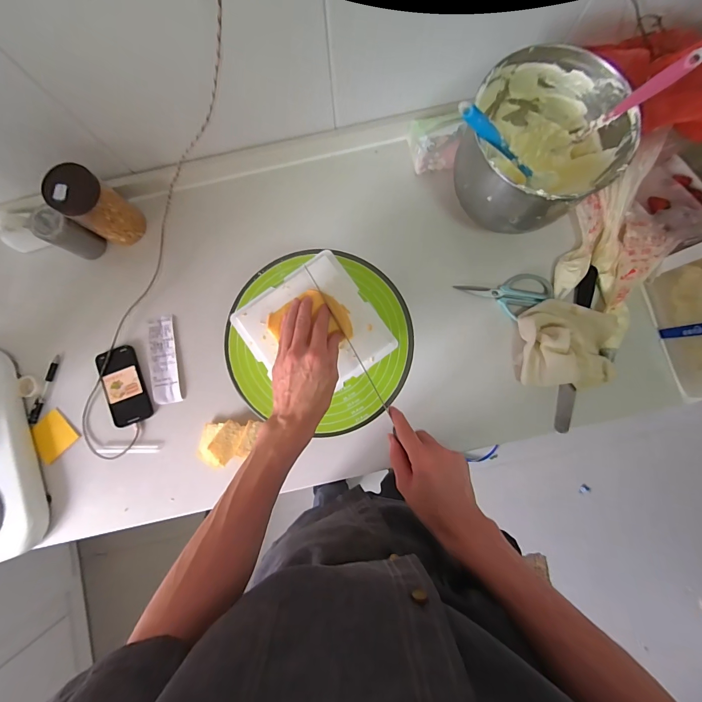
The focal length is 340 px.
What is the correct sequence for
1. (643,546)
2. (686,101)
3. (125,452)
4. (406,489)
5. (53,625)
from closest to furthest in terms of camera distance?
(406,489) < (686,101) < (125,452) < (53,625) < (643,546)

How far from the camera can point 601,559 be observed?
1.424m

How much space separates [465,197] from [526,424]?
42.6 centimetres

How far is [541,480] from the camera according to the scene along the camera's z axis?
1.452m

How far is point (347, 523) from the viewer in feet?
1.483

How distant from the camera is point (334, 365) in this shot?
449mm

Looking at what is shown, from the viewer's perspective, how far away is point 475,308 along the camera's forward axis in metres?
0.661

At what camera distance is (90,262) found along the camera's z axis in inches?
26.74

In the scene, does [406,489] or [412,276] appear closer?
[406,489]

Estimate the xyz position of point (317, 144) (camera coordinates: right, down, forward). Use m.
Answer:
(-0.066, -0.413, 0.688)

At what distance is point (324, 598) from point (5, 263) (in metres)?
0.880

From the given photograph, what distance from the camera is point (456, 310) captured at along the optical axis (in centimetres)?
67.2

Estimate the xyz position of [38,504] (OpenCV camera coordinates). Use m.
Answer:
(-0.576, 0.284, 0.634)

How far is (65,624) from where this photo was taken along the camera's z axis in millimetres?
1252

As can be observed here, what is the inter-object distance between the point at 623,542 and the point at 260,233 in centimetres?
178.4

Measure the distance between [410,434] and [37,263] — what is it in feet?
2.633

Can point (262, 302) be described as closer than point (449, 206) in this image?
Yes

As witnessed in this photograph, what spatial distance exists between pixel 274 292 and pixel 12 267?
0.597 metres

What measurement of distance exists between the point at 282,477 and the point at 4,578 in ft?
4.264

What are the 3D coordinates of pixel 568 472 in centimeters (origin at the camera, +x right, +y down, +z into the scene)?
(89.0, 49.5, 140.2)

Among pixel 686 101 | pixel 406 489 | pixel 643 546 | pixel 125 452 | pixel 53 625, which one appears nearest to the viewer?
pixel 406 489

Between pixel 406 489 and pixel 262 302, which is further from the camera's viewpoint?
pixel 262 302

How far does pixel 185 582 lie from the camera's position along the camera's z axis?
11.83 inches
